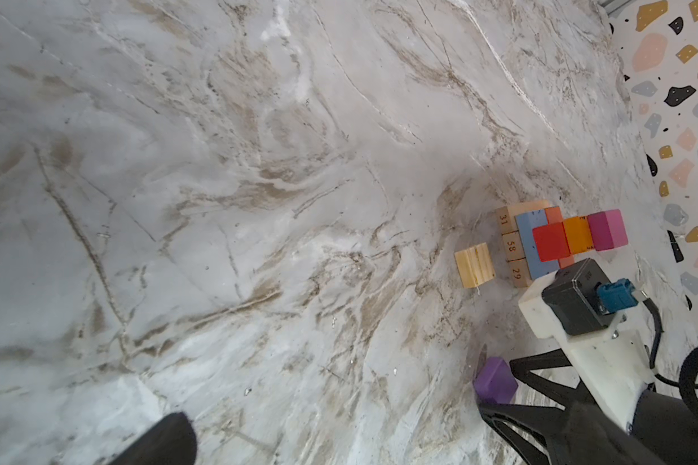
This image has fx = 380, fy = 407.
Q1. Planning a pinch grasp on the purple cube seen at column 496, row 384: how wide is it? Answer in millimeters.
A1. About 36 mm

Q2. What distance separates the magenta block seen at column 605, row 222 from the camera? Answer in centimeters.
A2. About 32.0 cm

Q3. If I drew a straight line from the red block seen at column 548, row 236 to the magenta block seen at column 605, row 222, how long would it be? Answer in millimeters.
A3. About 46 mm

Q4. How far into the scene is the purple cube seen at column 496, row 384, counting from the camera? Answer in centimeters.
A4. About 31.2 cm

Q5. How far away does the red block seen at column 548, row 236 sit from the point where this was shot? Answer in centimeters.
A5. About 34.5 cm

